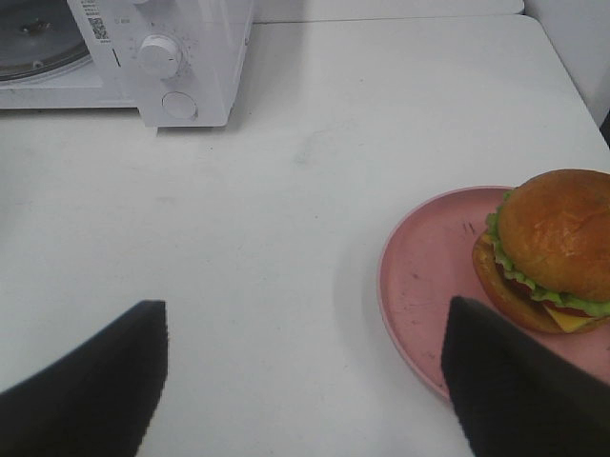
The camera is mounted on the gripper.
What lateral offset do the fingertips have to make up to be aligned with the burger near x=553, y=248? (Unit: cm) About 16.9 cm right.
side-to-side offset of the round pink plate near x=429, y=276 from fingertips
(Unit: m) Something like 0.109 m right.
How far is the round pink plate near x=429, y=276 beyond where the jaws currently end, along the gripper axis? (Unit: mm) Approx. 249 mm.
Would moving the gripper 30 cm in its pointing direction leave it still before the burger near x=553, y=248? no
